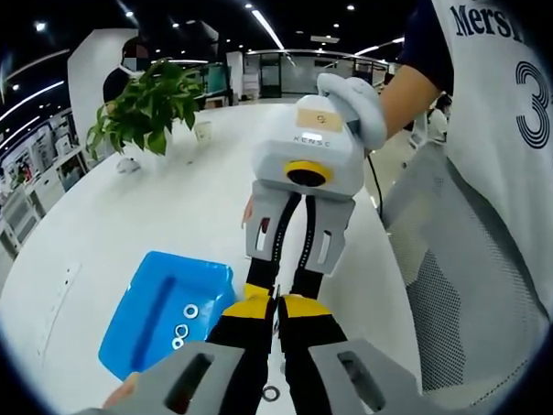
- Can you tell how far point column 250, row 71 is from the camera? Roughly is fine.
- ~529 cm
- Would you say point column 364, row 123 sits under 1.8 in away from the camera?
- No
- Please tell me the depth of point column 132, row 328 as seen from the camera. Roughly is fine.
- ~15 cm
